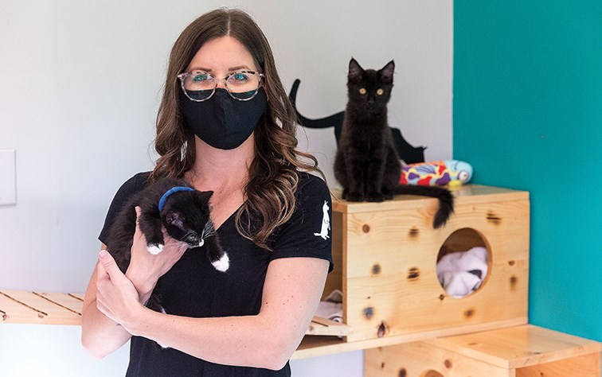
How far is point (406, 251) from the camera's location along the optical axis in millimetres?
2000

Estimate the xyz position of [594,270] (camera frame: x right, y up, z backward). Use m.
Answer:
(0.83, -0.23, -2.04)

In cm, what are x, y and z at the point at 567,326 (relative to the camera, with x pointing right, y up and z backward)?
(79, -41, -212)

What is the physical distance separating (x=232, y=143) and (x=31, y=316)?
2.00 feet

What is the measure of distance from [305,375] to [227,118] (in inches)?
46.5

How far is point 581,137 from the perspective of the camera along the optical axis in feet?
6.72

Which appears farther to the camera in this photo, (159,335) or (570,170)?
(570,170)

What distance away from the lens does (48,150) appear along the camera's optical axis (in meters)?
1.89

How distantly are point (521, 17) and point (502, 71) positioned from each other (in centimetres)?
17

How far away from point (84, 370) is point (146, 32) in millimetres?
945

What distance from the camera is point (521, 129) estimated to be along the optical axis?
88.2 inches

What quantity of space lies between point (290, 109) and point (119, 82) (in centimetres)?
70

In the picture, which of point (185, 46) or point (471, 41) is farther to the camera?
point (471, 41)

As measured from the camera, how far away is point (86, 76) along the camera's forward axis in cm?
192

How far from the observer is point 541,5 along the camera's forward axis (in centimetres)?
215

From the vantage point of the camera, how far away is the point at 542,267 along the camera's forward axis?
220 cm

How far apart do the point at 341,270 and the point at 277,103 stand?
96 cm

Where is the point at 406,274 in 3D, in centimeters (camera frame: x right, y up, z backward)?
(29, -24, -201)

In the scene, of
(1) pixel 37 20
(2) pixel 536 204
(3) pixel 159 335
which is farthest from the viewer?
(2) pixel 536 204

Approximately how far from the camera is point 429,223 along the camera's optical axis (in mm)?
2029

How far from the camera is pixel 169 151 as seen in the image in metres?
1.45

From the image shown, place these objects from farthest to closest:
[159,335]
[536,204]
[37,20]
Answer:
[536,204] → [37,20] → [159,335]

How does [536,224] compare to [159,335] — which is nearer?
[159,335]
